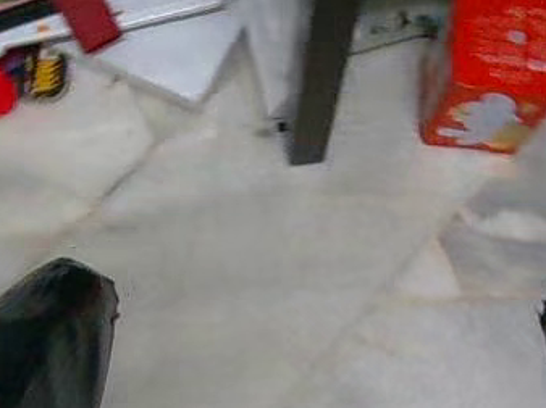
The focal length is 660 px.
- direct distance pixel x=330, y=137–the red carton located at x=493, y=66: 6.7 in
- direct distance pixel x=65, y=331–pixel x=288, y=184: 25.3 in
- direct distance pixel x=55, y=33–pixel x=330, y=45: 13.0 in
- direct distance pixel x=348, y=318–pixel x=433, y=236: 5.2 in
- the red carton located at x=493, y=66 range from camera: 25.1 in
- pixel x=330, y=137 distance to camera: 26.9 in
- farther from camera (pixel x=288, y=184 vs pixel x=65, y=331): Pixel x=288, y=184
